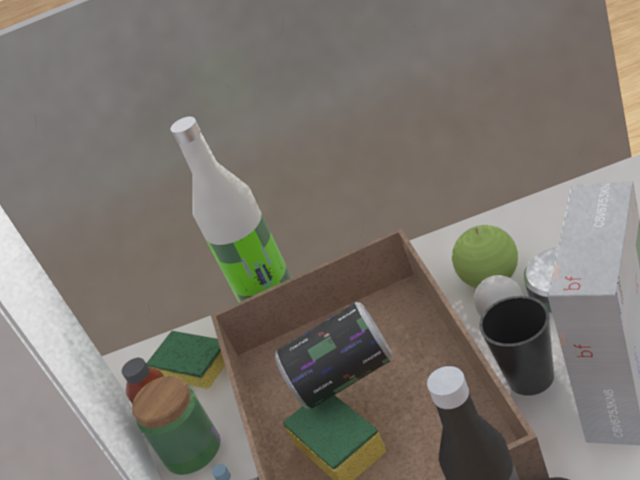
### i need the depth for the sponge @ <336, 439>
Measure in centimetres. A rough figure will do.
102

### Work out how far the bottle @ <470, 444> is from the camera's viewpoint. Measure in centimetres. A rough figure will do.
79

### Which object, the box @ <606, 313> or the spot at pixel <220, 301>, has more distance to the camera?
spot at pixel <220, 301>

### How far apart are the cup @ <527, 356> and the bottle @ <470, 444> in real space, point to point in centimetres? A rough figure will do.
22

### From the camera, how far is the cup @ <527, 356> in centimetres? A rough figure will do.
99

### Guess how far the spot at pixel <95, 399> is from the lens. Measure in centimetres. A rough figure will do.
97

### Range to the spot at pixel <181, 393> in centimetres? A rough figure will do.
107

